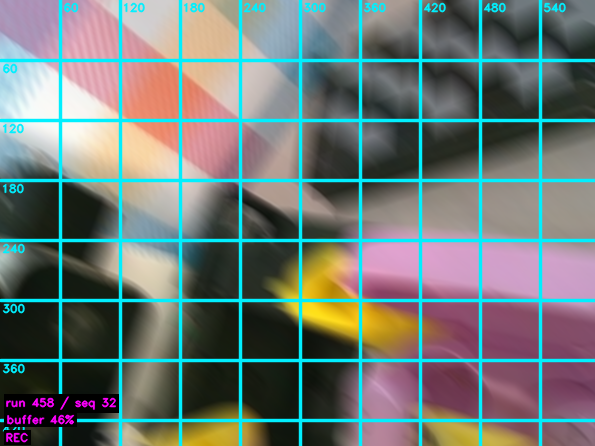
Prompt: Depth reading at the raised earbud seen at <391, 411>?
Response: 4 in

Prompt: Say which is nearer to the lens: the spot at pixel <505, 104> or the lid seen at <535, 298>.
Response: The lid seen at <535, 298>

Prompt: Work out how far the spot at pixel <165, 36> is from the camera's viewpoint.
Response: 25 in

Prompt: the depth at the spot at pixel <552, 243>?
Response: 15 in

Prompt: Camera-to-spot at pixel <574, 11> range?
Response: 16 in

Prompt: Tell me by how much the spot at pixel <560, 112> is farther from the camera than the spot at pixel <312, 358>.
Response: 9 in

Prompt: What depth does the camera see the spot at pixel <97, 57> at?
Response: 24 in

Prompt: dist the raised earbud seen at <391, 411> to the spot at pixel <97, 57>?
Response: 24 in

